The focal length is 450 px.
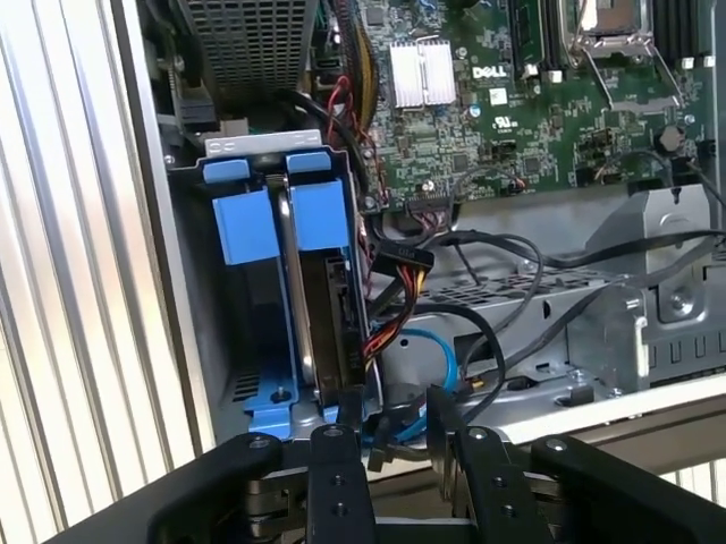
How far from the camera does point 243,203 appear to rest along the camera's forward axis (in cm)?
17.4

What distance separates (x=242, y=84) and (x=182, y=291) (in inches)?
6.03

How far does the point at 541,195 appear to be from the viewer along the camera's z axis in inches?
14.22

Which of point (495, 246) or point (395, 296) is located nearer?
point (395, 296)

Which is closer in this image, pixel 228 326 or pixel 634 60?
pixel 228 326

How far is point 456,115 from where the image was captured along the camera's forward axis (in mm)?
329

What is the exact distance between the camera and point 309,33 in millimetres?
205

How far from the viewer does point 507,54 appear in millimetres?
332

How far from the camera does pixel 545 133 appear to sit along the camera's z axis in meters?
0.34

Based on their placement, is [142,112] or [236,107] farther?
[236,107]

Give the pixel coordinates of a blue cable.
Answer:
(440,345)

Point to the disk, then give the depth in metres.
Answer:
[327, 306], 0.189 metres

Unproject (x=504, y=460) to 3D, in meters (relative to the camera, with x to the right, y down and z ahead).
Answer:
(0.031, 0.041, 0.100)

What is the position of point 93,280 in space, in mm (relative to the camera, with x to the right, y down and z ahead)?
(-194, 2, 319)

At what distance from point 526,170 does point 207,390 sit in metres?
0.28

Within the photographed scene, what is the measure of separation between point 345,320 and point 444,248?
174 mm

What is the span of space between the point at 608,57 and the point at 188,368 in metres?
0.38

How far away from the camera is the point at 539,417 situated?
194 mm

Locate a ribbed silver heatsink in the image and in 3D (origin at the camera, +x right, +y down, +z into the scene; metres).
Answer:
(423,73), at (0.042, -0.144, 0.315)

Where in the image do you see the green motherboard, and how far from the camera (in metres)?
[533,113], 0.341 metres

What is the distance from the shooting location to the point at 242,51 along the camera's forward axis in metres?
0.21
